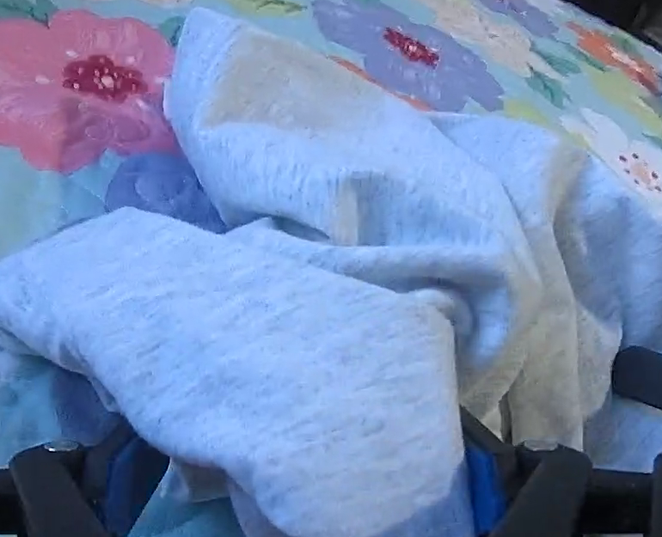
Prompt: Report the depth value at the point at (571, 100).
(A) 20.8 inches (B) 43.4 inches
Response: (A) 20.8 inches

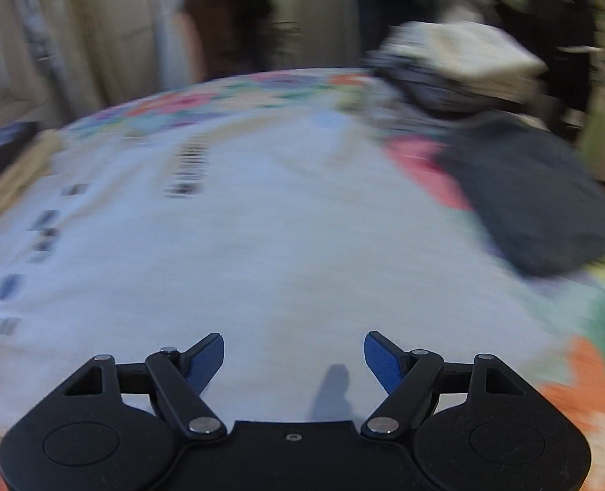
Prompt: Report the depth value at the point at (162, 261).
(A) 3.7 inches (B) 6.0 inches (C) 9.8 inches
Response: (C) 9.8 inches

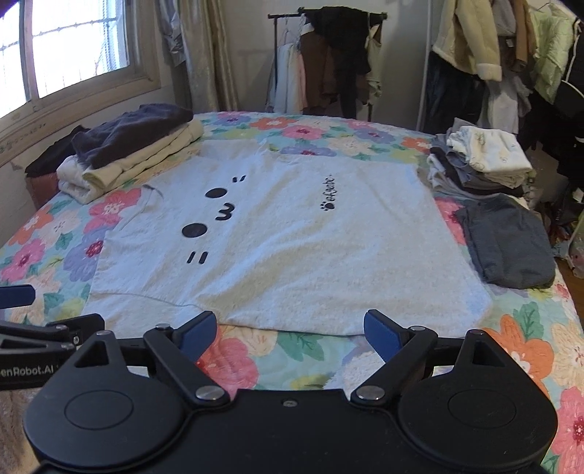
Prompt: Report the depth value at the point at (432, 300).
(A) 9.6 inches (B) 13.9 inches
Response: (B) 13.9 inches

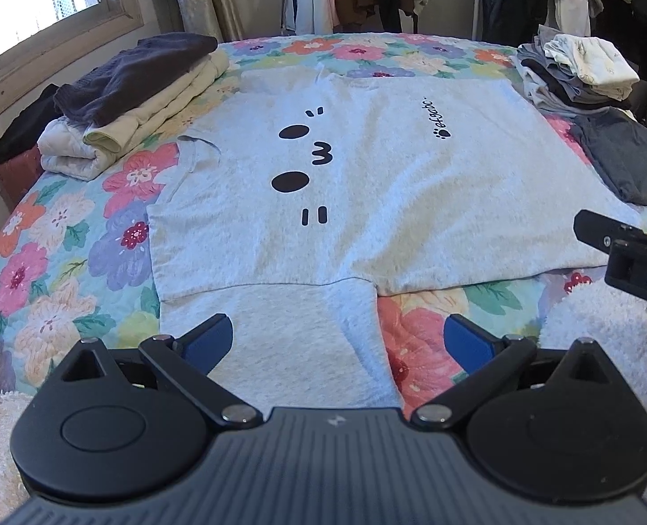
Prompt: Report the depth value at the point at (425, 130).
(A) 9.7 inches (B) 71.5 inches (C) 18.9 inches (D) 36.7 inches
Response: (C) 18.9 inches

